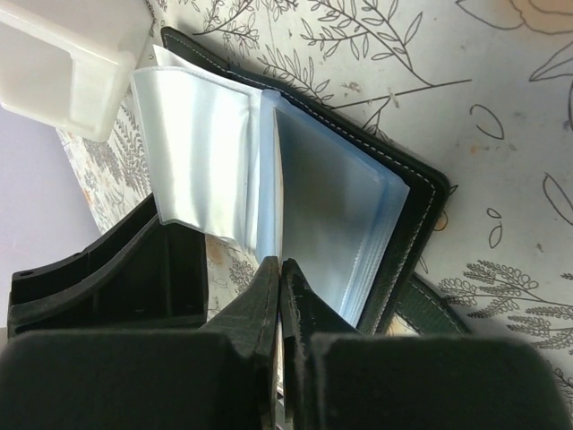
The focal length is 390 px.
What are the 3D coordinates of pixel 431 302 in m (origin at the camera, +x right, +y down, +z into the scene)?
(0.049, 0.030, 0.130)

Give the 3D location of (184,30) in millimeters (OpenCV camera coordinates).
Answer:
(-50, -91, 191)

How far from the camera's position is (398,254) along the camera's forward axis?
130mm

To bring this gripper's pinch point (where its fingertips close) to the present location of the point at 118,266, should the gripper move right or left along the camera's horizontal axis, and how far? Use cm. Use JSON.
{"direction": "left", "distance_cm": 9.0}

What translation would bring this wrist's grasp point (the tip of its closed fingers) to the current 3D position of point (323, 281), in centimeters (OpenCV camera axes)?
(1.8, 0.9, 2.2)

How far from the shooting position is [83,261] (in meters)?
0.240

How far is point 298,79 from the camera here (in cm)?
14.2

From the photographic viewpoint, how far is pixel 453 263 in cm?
12.0

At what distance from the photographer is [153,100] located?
0.171 metres

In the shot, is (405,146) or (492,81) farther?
(405,146)

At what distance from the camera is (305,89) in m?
0.141

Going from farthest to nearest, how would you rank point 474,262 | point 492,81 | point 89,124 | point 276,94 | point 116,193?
point 116,193
point 89,124
point 276,94
point 474,262
point 492,81

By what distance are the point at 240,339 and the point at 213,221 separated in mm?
129

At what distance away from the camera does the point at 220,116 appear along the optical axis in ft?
0.539

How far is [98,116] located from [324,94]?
176 mm

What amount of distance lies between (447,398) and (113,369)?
0.027 m

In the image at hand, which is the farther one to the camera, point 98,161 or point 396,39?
point 98,161

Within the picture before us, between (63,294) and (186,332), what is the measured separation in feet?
0.673

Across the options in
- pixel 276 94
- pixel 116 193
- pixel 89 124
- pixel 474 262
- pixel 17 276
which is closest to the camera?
pixel 474 262

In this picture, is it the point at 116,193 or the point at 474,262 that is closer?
the point at 474,262

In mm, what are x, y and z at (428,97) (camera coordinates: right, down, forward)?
(38, -32, 105)

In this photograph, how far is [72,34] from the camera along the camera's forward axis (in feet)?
0.589

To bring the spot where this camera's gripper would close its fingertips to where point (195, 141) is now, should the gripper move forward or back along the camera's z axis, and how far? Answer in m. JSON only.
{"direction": "forward", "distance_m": 0.027}

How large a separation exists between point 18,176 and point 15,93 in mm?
485

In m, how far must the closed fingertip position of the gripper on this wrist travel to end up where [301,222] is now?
0.025

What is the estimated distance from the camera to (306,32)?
13.0 centimetres

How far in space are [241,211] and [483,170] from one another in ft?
0.356
